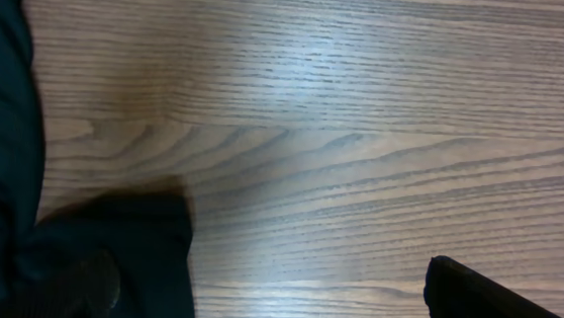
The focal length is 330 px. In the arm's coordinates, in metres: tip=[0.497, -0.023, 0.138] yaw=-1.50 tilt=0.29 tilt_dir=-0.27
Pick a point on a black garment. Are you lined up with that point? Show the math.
Black garment: pixel (4, 253)
Where the gripper would land: (251, 161)
Offset right in the image ≈ -0.161 m
Offset up in the image ≈ -0.055 m
Image right, in the arm's axes = (cos(yaw), sin(yaw)) = (cos(-1.50), sin(-1.50)) = (0.071, -0.997)
Image up, in the arm's axes = (-sin(yaw), cos(yaw)) = (0.997, 0.071)
Move = offset right * image right + offset up * image up = -0.161 * (0.071, -0.997) + (-0.055) * (0.997, 0.071) = (-0.066, 0.157) m
Target = tip + move = (0.497, -0.023) + (-0.066, 0.157) = (0.431, 0.134) m
Length of the move = sqrt((-0.066)^2 + 0.157^2) = 0.170 m
Lined up (within 0.02 m)? 0.170 >= 0.02, so no
